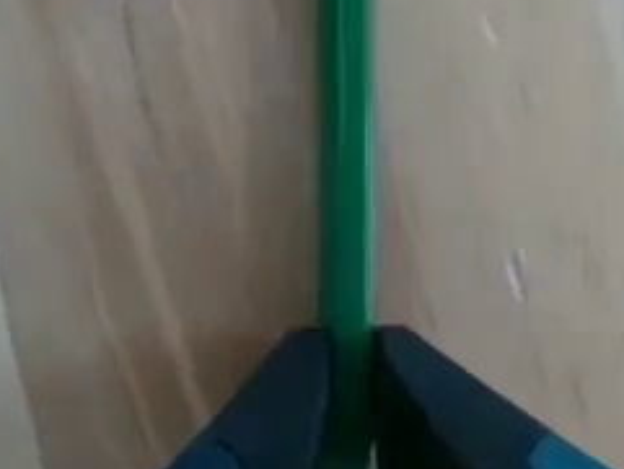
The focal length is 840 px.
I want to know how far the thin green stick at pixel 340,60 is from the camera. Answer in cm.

10.7 centimetres

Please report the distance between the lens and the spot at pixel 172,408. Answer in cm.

10.5 centimetres

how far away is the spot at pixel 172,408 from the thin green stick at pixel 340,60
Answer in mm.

49 millimetres

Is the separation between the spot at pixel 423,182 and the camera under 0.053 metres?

No

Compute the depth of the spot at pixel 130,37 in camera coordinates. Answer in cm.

10.6 centimetres

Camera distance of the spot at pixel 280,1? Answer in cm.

10.9 centimetres

